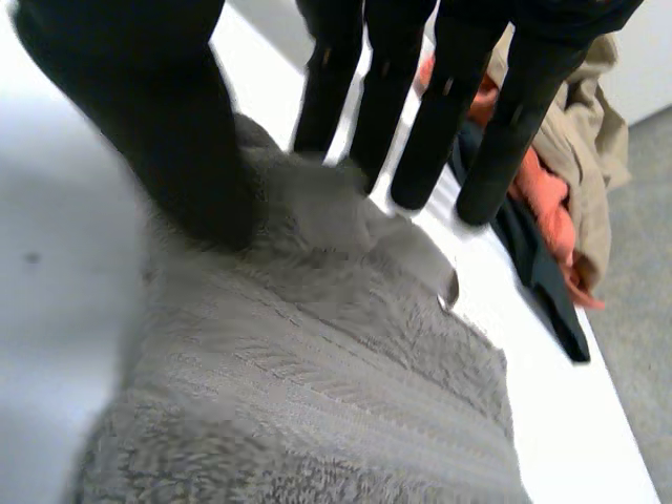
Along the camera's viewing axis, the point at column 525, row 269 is 405 millimetres out.
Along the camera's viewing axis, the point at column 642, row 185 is 685 millimetres out.
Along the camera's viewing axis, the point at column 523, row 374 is 314 millimetres out.
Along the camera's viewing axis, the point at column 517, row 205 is 422 millimetres out.
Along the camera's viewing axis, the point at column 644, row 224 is 654 millimetres out.
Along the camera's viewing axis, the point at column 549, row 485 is 263 millimetres out.
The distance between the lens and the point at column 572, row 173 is 410 millimetres.
